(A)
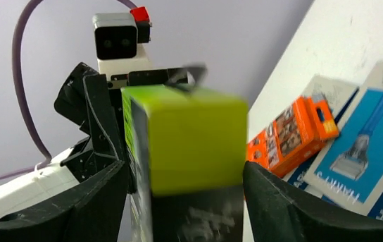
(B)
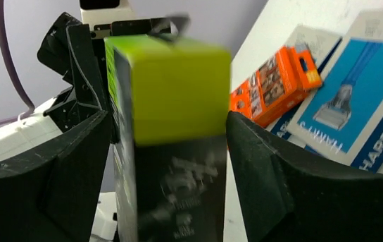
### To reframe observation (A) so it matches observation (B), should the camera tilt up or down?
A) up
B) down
B

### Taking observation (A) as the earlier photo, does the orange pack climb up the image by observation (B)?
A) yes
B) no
A

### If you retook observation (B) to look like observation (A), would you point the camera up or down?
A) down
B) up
B

